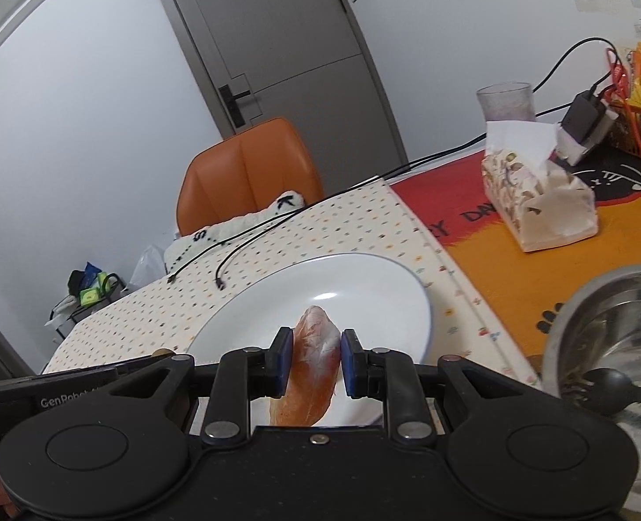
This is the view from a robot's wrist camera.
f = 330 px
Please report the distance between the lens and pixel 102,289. 1606mm
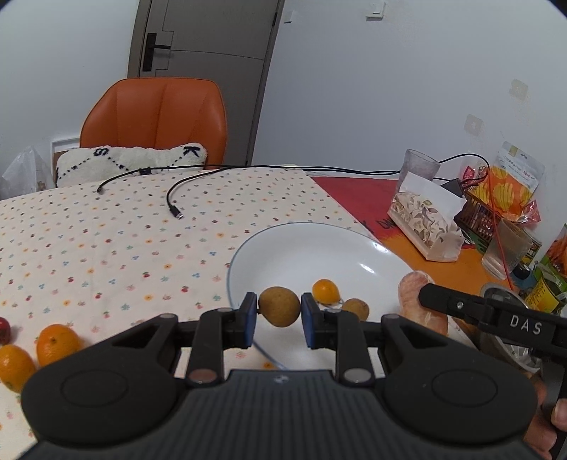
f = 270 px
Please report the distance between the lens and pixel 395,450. 34mm
